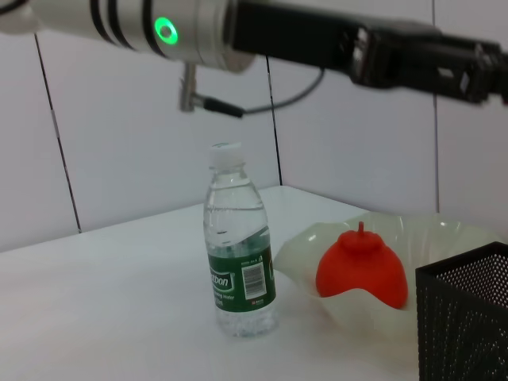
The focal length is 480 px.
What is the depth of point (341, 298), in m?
0.388
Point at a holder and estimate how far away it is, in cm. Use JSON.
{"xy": [464, 313], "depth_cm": 26.4}
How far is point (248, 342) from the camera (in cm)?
43.9
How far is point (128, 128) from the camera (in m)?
0.835
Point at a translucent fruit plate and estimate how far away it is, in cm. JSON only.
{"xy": [429, 237], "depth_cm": 53.3}
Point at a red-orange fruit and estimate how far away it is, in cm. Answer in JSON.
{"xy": [359, 267], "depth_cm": 45.1}
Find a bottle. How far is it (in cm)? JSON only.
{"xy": [239, 254], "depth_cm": 42.0}
